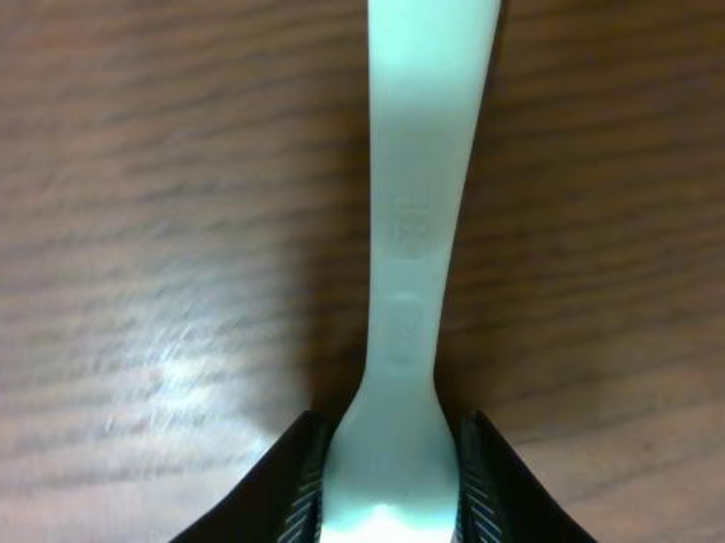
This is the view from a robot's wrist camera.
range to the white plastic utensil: 2.9 in.
